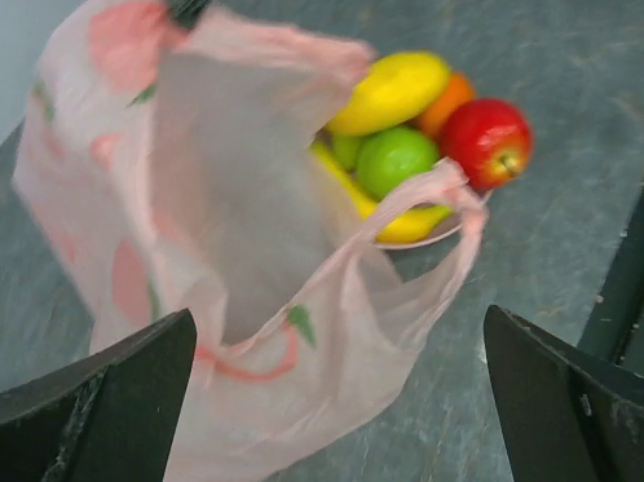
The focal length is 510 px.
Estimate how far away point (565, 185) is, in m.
0.506
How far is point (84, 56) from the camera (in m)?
0.252
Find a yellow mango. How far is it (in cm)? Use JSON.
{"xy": [406, 80], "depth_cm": 43.0}
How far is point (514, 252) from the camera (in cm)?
48.8
